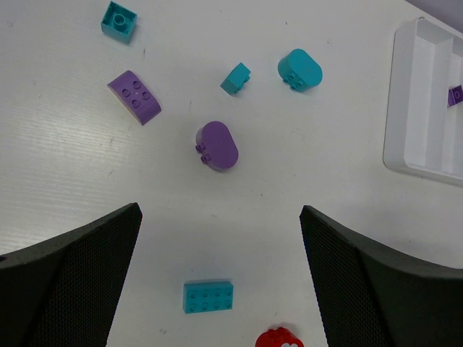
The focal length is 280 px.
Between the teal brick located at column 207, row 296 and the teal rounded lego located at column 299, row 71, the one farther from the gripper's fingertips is the teal rounded lego.
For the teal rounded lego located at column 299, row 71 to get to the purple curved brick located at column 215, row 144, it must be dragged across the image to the left.
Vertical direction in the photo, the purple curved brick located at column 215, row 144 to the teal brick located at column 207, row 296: down.
